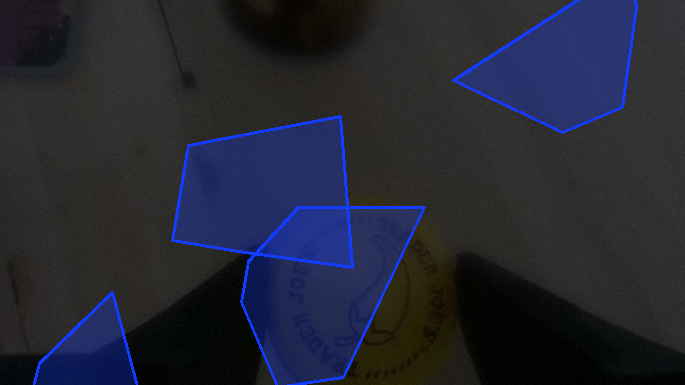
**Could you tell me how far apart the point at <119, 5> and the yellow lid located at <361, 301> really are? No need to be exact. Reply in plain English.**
Close to 29 cm.

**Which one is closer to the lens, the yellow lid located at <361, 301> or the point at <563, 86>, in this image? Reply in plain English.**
Should be the yellow lid located at <361, 301>.

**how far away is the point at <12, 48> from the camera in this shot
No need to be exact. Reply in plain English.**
Somewhere near 26 cm.

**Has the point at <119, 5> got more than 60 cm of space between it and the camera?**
nope

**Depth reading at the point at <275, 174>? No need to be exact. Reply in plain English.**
Maybe 27 cm.

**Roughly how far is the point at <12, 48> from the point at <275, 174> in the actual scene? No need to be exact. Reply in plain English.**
Approximately 18 cm.

